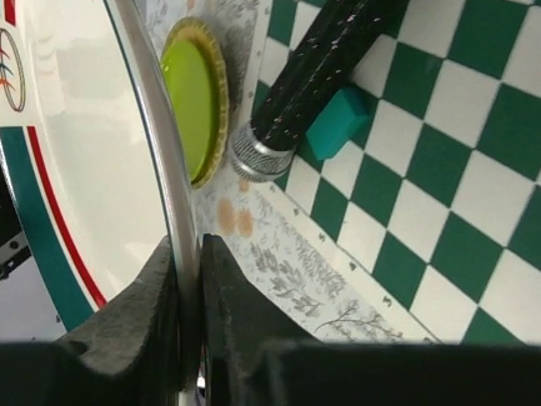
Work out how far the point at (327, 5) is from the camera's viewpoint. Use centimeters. Roughly 32.7 centimeters
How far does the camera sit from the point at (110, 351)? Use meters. Roughly 0.069 meters
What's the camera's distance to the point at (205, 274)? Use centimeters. Roughly 11.1 centimeters
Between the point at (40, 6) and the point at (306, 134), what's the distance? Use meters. Roughly 0.235 meters
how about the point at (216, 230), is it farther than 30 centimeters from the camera Yes
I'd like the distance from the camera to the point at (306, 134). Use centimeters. Roughly 39.8 centimeters
